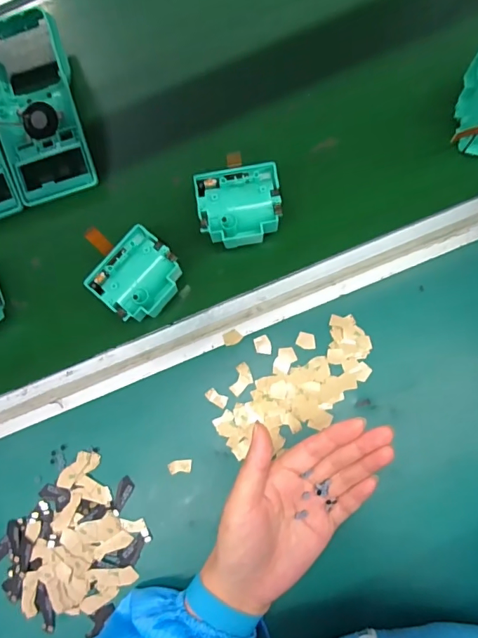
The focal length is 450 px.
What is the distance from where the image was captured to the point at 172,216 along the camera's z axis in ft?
1.507

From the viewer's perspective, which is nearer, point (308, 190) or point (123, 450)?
point (123, 450)

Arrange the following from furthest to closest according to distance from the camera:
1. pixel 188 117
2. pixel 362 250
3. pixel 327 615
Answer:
1. pixel 188 117
2. pixel 362 250
3. pixel 327 615

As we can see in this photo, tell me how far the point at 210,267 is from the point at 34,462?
0.249 meters

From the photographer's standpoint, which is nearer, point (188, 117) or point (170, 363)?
point (170, 363)

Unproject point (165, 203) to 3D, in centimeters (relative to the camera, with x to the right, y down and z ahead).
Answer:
(-7.5, -11.6, 46.7)

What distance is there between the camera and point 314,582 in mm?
371

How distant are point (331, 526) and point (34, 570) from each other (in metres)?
0.266

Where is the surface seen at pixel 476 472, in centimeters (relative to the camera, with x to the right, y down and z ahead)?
(20.5, 13.3, 38.8)

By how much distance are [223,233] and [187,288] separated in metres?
0.066

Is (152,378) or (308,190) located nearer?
(152,378)

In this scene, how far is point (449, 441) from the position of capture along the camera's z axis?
1.288ft

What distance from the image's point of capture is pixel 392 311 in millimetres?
419

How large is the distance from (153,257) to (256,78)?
0.236 meters

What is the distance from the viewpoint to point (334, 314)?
41.9cm

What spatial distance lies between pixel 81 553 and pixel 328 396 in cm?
26.1

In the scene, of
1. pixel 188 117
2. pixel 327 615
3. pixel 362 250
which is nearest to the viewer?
pixel 327 615

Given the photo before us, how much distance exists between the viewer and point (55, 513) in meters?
0.387

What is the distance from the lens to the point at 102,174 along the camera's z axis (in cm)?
47.6

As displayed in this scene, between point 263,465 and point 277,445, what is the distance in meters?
0.081

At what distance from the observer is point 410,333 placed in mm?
414

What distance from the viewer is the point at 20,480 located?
400 mm

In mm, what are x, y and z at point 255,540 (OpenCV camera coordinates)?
(12, 156, 305)
